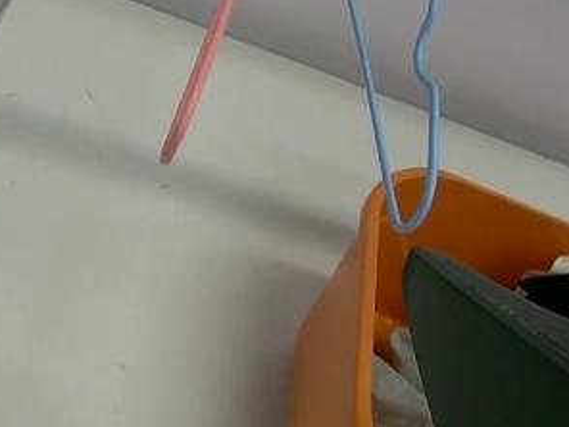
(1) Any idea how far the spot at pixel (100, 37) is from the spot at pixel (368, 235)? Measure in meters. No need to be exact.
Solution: About 0.42 meters, straight-line.
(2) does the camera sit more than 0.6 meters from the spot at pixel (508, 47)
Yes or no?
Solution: Yes.
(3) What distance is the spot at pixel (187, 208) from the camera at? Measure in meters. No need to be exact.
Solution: The camera is 0.65 meters from the spot at pixel (187, 208).
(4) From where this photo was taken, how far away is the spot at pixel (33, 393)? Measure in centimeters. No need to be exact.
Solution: Looks like 48 centimeters.
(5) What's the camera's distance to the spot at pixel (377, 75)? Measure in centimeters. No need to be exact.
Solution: 90 centimeters, roughly.
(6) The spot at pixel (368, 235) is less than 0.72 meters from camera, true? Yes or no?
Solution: Yes.
